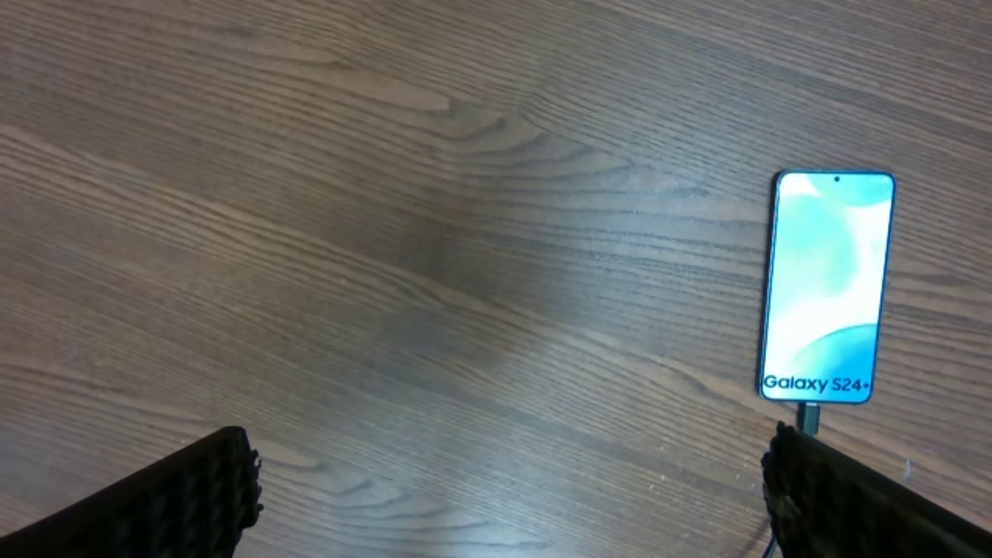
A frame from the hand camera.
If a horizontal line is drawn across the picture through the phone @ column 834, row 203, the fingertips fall below it.
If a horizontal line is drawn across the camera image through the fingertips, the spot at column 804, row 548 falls below it.
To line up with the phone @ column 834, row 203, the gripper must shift right.
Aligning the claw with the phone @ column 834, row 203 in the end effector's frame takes 22cm to the right and 3cm down.
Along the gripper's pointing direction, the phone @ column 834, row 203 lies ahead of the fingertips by 25cm.
